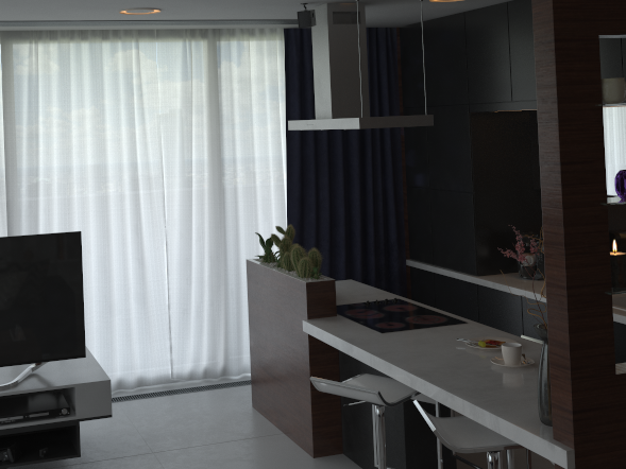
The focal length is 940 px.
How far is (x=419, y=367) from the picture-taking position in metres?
4.26

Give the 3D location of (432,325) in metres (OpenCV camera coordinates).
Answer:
(0.61, 0.46, 5.08)

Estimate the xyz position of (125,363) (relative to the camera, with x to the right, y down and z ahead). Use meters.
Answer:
(-1.32, 0.91, 6.72)

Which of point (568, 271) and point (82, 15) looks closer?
point (568, 271)

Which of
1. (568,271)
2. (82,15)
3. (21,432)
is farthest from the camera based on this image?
(82,15)

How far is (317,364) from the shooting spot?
535 cm

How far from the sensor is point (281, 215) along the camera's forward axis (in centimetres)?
704

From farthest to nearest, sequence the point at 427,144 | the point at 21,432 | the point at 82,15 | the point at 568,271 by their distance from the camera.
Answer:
1. the point at 427,144
2. the point at 82,15
3. the point at 21,432
4. the point at 568,271

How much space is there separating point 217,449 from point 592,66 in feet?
10.9

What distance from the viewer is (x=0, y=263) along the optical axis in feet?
16.5

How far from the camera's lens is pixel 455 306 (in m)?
6.83

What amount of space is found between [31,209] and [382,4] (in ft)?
8.95

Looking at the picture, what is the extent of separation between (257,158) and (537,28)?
13.2 feet

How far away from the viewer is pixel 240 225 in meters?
7.00

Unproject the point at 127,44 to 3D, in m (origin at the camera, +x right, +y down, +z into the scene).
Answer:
(-1.31, -1.34, 6.45)

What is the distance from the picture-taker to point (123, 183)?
6.59 meters

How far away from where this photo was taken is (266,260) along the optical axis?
6037mm

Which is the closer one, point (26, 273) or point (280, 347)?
point (26, 273)

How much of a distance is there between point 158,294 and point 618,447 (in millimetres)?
4057

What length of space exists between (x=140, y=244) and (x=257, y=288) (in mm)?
1074

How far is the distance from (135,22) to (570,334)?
3.79 metres

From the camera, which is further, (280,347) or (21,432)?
(280,347)

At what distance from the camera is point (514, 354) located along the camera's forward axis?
424cm
